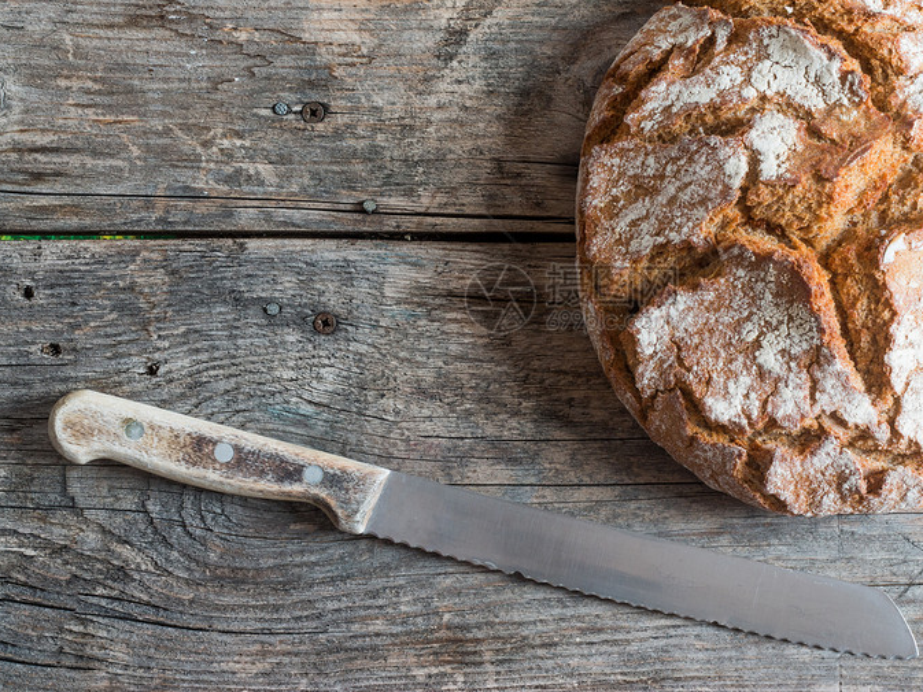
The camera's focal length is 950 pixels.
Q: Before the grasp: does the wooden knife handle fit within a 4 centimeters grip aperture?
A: yes
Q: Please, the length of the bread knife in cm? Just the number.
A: 34.5
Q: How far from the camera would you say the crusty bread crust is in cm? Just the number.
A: 32.4
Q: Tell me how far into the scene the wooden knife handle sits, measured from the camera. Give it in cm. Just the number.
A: 36.0
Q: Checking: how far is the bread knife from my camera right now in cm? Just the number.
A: 36.9
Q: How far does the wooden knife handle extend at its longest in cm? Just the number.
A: 12.7
